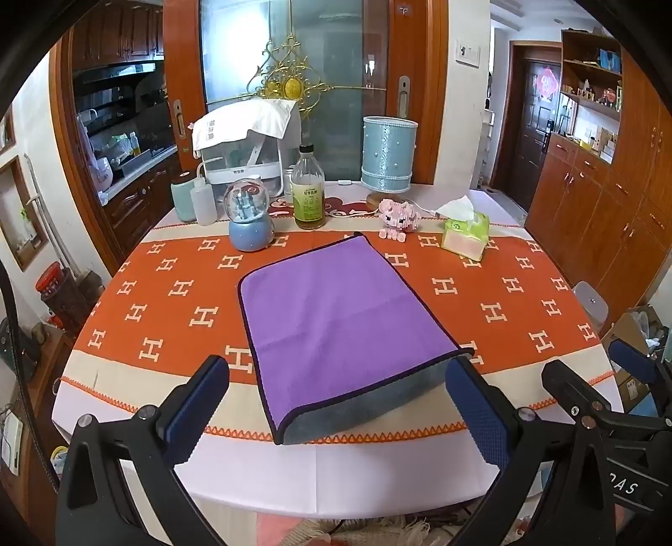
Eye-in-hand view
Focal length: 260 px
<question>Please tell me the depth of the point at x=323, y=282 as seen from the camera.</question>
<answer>46.2 cm</answer>
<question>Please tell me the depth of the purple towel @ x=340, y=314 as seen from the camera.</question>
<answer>41.1 cm</answer>
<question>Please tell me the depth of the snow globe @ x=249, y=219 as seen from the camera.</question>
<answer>49.9 cm</answer>
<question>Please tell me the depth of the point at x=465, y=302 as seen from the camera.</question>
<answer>43.3 cm</answer>
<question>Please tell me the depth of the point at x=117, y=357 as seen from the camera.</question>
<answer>33.3 cm</answer>
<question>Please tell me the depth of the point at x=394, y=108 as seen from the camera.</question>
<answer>68.6 cm</answer>
